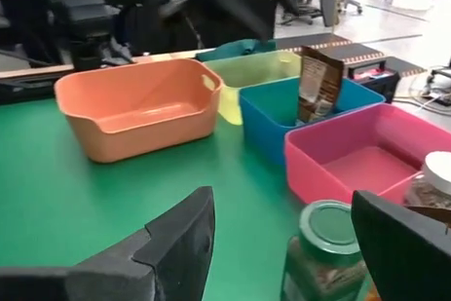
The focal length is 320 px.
> Would a gripper starting at the right edge of the image have less or more risk of hitting the brown packet seen at (319,85) than one at the left edge?
A: more
B: less
A: more
> To approach the brown packet seen at (319,85) from its side facing away from the gripper, should you come in from the left or right, in the camera's view?
A: right
B: left
A: right
> Shifting the gripper to the camera's left: is that moving closer to the white-lidded jar seen at (448,186)?
A: no
B: yes
A: no
> To centre the dark green jar seen at (323,261) in the photo, should the dark green jar seen at (323,261) be slid left or right, as seen from the camera?
A: right
B: left
B: left
> To make space for a caption beside the dark green jar seen at (323,261), away from the white-lidded jar seen at (448,186), should the image be padded on the right or left edge?
A: right
B: left
B: left
